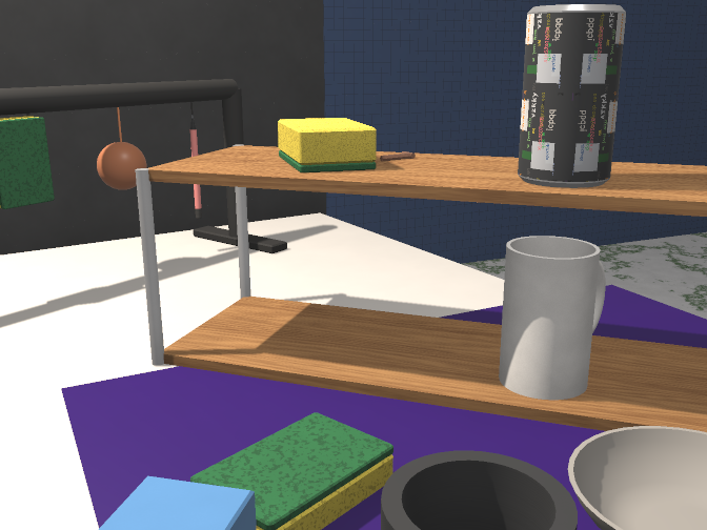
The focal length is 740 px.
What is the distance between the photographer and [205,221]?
3.742ft

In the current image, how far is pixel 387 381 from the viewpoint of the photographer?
0.590m

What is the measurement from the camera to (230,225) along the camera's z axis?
1035 mm

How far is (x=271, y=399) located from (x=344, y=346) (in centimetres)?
10.2

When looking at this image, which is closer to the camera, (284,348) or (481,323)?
(284,348)

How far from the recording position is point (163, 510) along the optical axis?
34.5 cm

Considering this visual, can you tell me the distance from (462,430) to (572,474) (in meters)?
0.126

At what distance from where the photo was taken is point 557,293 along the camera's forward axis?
53.3 centimetres

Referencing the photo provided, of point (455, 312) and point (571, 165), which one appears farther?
point (455, 312)

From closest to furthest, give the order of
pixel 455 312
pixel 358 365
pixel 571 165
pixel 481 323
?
pixel 571 165 < pixel 358 365 < pixel 481 323 < pixel 455 312

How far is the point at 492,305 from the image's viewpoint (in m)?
0.794

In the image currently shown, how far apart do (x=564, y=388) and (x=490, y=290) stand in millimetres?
294

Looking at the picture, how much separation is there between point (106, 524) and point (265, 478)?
110 millimetres

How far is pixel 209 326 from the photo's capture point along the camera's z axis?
2.324 ft

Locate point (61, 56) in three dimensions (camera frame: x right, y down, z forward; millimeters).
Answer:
(-386, -276, 977)

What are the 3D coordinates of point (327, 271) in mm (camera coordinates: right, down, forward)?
(-32, 9, 916)

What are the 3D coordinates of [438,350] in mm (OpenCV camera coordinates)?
(75, 76, 649)

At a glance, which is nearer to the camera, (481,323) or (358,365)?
(358,365)

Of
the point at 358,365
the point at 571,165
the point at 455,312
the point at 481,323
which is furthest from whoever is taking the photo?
the point at 455,312

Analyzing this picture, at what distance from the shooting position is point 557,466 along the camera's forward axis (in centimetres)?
48.6

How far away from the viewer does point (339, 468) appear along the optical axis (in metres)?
0.437

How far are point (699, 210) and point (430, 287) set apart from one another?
41.1 cm

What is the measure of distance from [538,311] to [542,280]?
2.5cm
